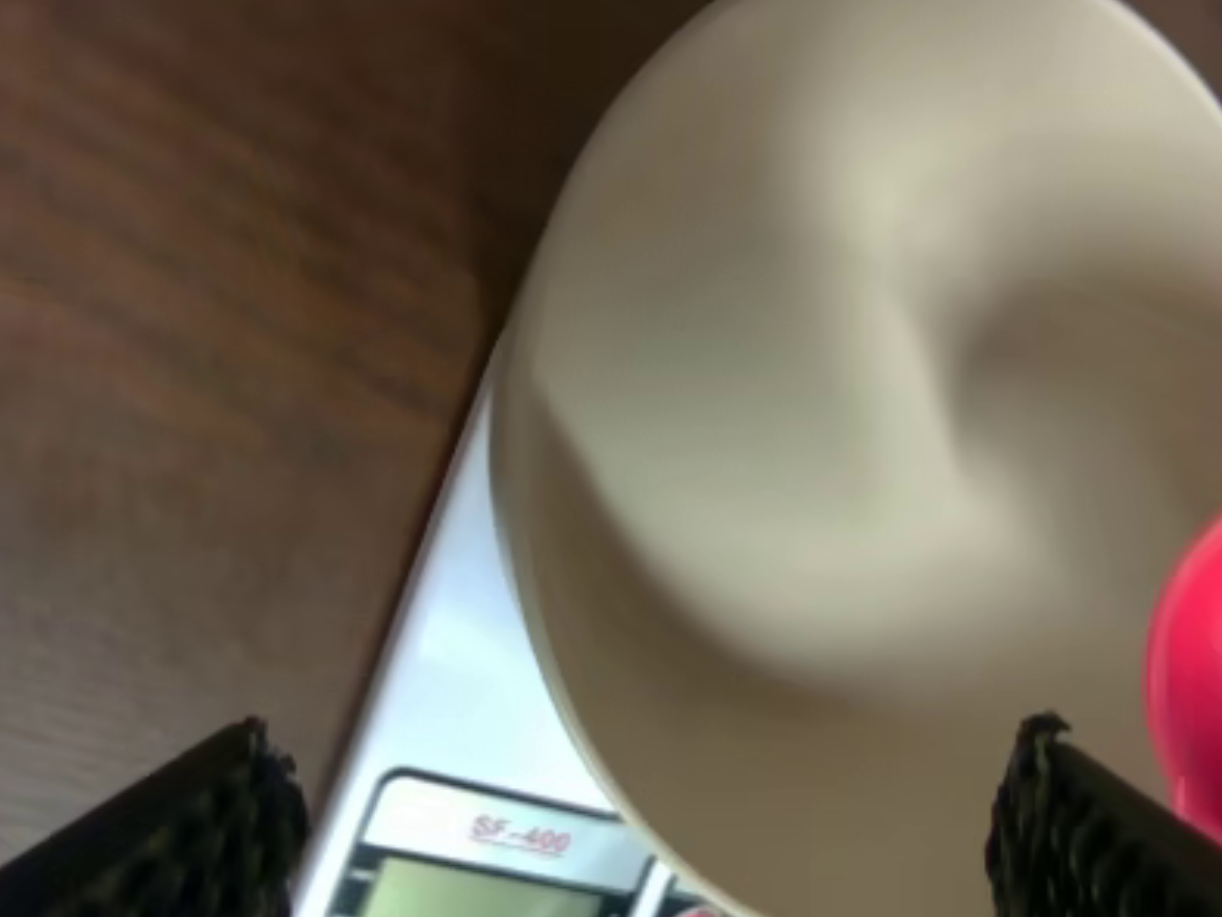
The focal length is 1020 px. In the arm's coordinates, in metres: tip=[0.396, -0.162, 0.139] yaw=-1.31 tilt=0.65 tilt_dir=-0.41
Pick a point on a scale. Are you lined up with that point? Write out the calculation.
Scale: at (484, 890)
Spot straight below the gripper: (386, 621)
Error right in the image ≈ 0.022 m
Error up in the image ≈ -0.059 m
Image right, in the arm's axes = (cos(yaw), sin(yaw)) = (cos(-1.31), sin(-1.31)) = (0.258, -0.966)
Image up, in the arm's axes = (-sin(yaw), cos(yaw)) = (0.966, 0.258)
Move = error right × image right + error up × image up = 0.022 × (0.258, -0.966) + (-0.059) × (0.966, 0.258) = (-0.051, -0.036) m
Goal = tip + move = (0.396, -0.162) + (-0.051, -0.036) = (0.345, -0.198) m
Distance to move = √((-0.051)² + (-0.036)²) = 0.062 m
Lined up (within 0.02 m)? 0.062 ≥ 0.02, so no
